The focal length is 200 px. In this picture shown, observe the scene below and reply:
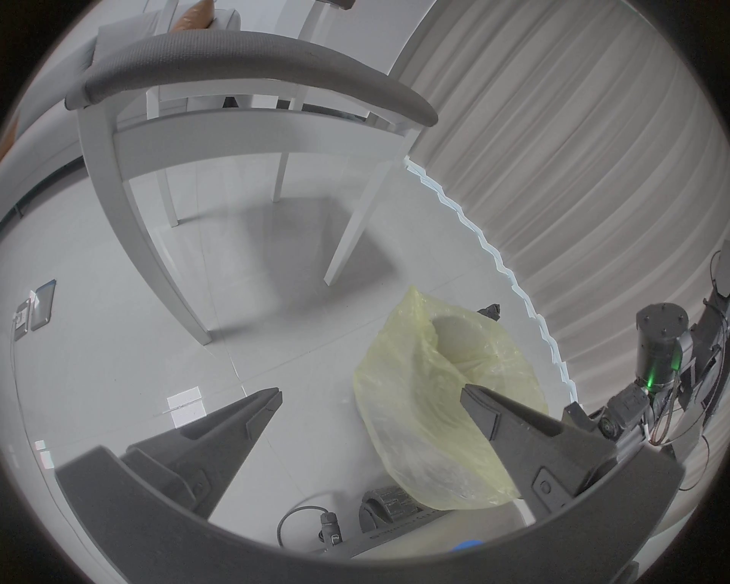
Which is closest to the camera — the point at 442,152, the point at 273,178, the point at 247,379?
the point at 247,379

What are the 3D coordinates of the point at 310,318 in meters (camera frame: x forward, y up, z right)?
(0.462, -0.060, -0.133)

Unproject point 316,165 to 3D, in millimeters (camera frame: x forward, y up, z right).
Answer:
(849, 629, -243)

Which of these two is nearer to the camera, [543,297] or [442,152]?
[543,297]

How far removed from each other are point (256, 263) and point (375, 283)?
1.124 ft

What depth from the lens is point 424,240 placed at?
0.866m

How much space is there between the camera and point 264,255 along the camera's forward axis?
1.613ft

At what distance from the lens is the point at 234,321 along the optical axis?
378 millimetres

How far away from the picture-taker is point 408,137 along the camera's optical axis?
23.1cm

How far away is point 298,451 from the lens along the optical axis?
30.5cm

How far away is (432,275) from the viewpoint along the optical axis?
29.64 inches

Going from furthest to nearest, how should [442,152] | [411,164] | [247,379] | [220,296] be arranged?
[411,164], [442,152], [220,296], [247,379]

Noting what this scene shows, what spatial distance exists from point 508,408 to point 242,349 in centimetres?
43.9

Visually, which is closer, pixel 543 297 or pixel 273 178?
pixel 273 178

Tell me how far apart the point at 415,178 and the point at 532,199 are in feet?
2.697

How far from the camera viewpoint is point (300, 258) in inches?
21.06

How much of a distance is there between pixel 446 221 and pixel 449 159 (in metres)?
0.566

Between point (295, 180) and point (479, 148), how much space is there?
121.4 cm

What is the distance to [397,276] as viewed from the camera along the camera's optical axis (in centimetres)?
66.6

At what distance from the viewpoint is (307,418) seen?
1.135 ft

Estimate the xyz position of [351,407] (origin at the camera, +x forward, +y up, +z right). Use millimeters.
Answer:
(395, -250, -32)

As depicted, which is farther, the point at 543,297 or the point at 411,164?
the point at 411,164

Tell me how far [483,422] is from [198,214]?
0.737 metres
